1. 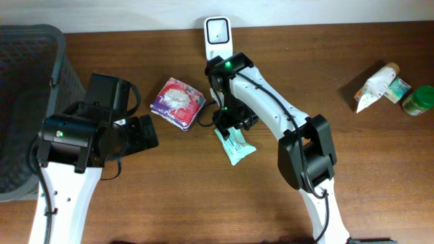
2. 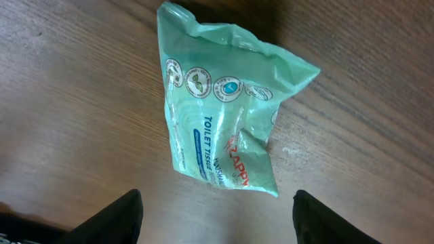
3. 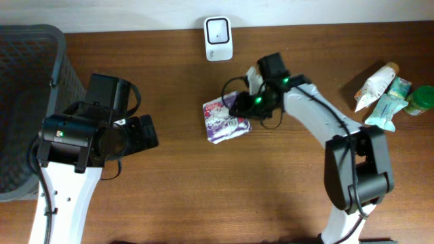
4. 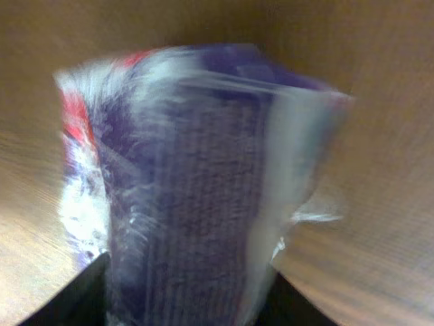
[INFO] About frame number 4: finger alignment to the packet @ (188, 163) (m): right: 0.004 / up: 0.036
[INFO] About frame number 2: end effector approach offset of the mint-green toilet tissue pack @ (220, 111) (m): 0.029
